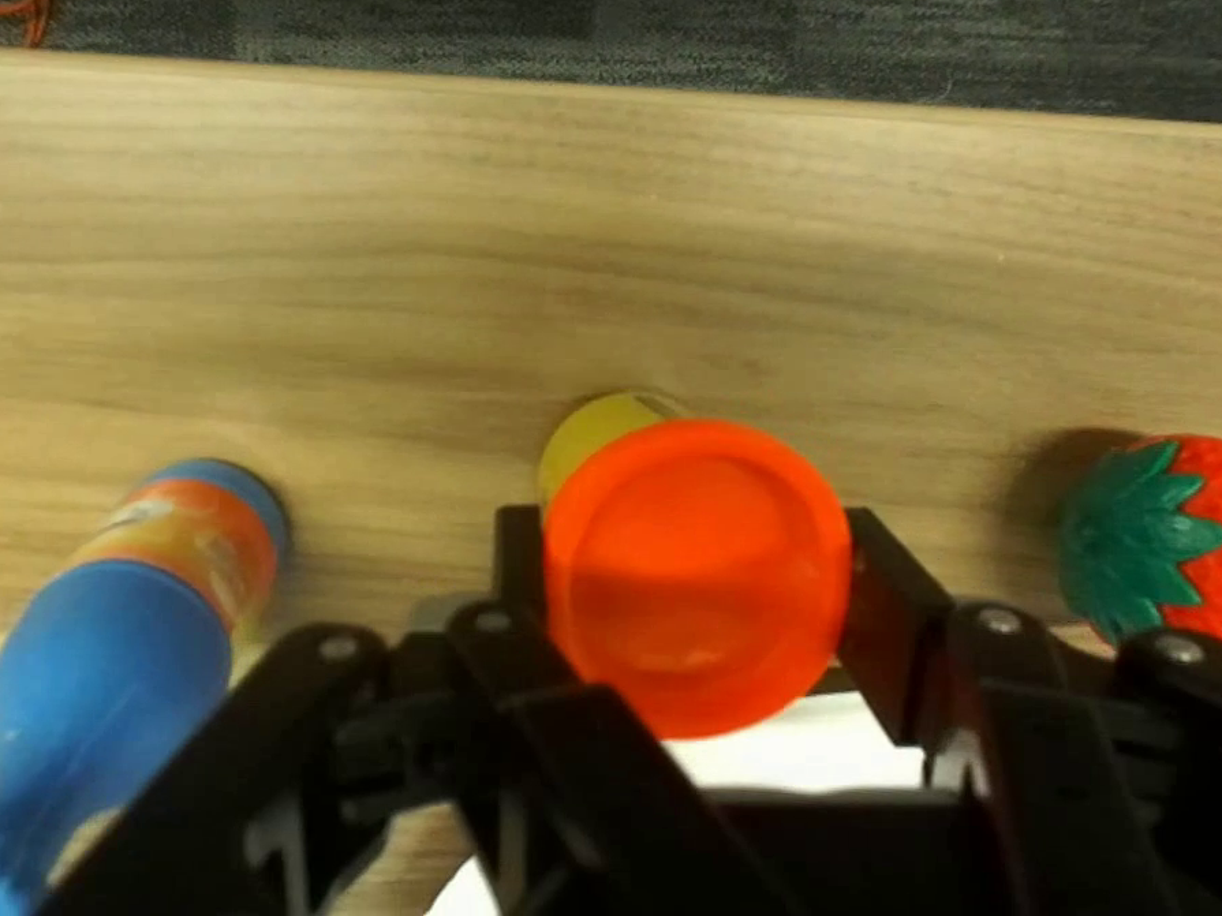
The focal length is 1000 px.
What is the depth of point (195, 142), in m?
0.187
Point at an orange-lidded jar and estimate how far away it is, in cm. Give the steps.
Location: (694, 584)
Endpoints: (686, 418), (712, 736)
Apparent size = √((712 - 686)² + (736 - 418)²) = 319 px
True size ≈ 5.0 cm
Distance from the camera = focal length · true size / apparent size = 1000 · 5.0 / 319 = 15.7 cm
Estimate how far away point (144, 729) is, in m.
0.135
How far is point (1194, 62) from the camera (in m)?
1.258
